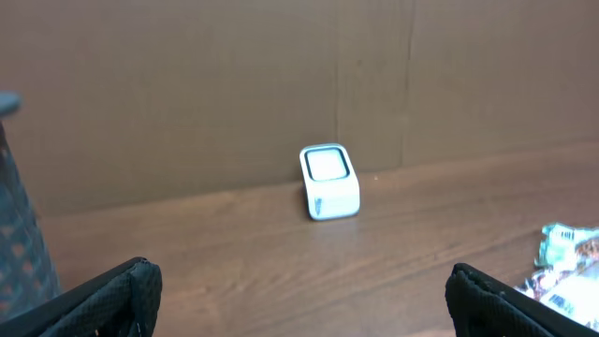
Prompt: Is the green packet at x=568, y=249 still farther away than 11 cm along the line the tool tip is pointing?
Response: Yes

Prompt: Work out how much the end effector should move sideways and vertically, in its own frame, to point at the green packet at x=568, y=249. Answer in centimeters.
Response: It's 34 cm to the right and 19 cm down.

